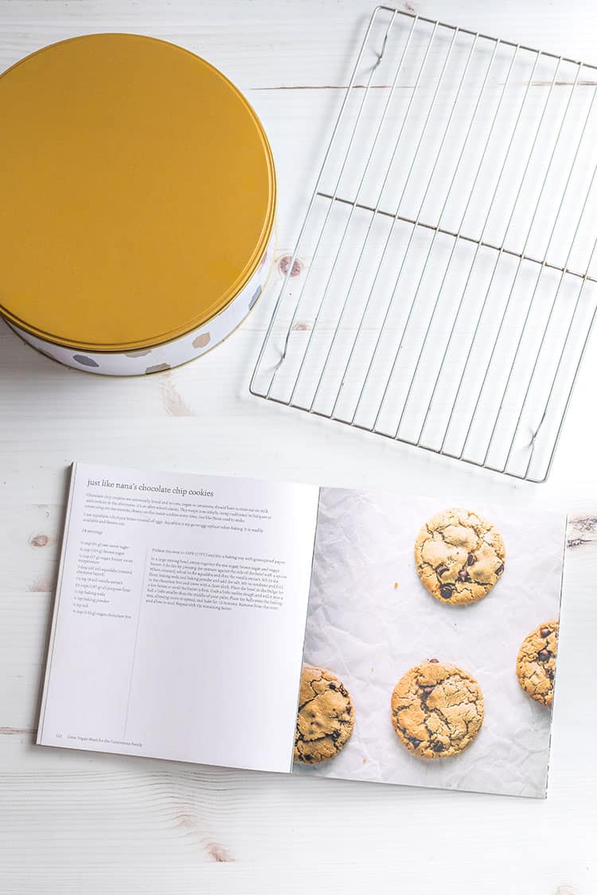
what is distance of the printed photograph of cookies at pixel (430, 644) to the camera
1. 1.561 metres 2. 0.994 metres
2.

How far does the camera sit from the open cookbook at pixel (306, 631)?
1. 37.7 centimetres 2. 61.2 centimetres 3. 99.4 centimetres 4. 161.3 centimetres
3.

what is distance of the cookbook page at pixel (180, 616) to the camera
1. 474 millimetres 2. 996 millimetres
2.

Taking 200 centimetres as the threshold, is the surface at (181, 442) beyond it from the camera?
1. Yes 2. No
2.

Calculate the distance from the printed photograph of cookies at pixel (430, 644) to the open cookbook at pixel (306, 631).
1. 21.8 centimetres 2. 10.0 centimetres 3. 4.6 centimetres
2.

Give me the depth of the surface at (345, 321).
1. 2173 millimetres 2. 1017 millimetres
2.

